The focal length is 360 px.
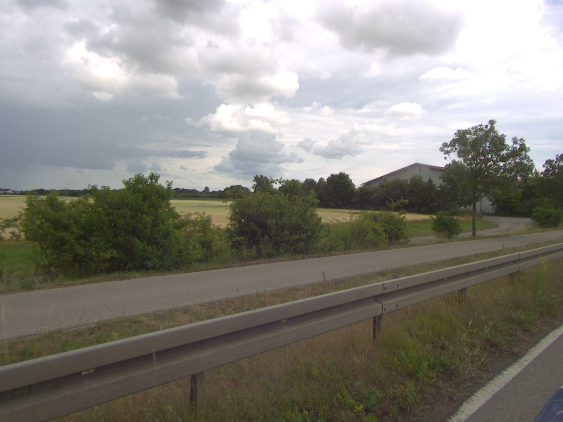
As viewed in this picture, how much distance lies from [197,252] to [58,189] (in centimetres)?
376

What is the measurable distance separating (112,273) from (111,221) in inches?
65.3

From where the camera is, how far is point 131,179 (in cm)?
919

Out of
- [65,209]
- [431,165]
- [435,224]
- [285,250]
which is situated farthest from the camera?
[431,165]

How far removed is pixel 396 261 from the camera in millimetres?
10130

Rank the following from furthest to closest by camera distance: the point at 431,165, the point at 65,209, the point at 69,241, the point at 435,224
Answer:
the point at 431,165 → the point at 435,224 → the point at 65,209 → the point at 69,241

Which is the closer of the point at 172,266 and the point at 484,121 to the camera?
the point at 172,266

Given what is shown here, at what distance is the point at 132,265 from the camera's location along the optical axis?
839cm

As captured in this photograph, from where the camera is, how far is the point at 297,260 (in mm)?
10091

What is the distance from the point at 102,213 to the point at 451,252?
35.8ft

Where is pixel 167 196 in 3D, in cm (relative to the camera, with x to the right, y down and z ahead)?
(-293, -36, 931)

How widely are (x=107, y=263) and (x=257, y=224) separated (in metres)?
4.65

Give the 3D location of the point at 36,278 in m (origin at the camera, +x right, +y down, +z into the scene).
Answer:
(-4.79, 1.27, 7.08)

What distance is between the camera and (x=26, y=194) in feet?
26.2

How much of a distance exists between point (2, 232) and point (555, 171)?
56180mm

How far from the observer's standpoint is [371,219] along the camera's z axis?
48.9 ft

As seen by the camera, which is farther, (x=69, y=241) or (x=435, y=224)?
(x=435, y=224)

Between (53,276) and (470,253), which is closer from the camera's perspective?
(53,276)

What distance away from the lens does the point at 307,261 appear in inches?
394

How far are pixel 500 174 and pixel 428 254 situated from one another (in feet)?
36.8

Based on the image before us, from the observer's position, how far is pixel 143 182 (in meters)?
9.77

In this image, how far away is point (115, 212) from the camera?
27.9 ft

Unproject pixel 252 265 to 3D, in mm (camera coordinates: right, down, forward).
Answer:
(-708, 1327, 9063)
